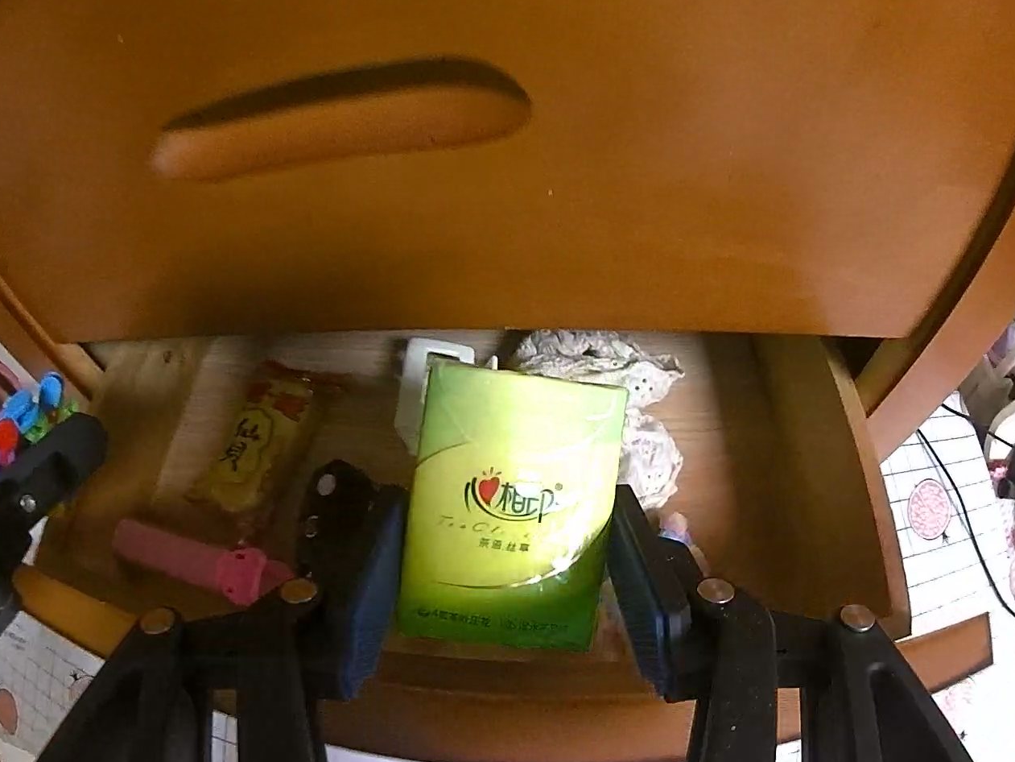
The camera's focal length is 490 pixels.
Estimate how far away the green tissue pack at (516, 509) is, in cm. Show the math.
Real size ≈ 4.3 cm
Edges: (411, 495), (608, 522)
Size in the image = √((608 - 411)² + (522 - 495)²) = 199 px
Depth = focal length · real size / size in the image = 490 · 4.3 / 199 = 10.6 cm
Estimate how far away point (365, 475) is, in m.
0.214
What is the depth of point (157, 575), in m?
0.175
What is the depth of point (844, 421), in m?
0.159
